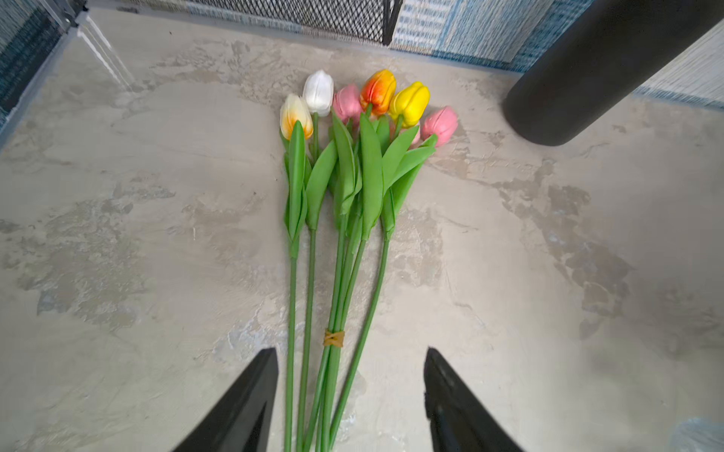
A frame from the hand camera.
Input: Putting the tall black vase and the pink tulip at (345, 104) in a lunchbox without changing their sideways order in the image, on which side does the tall black vase end up: left or right?
Output: right
Input: If a visual-servo error is the yellow tulip at (408, 104)'s pixel position minus the tall black vase's, does the x part of that error point left or right?
Output: left
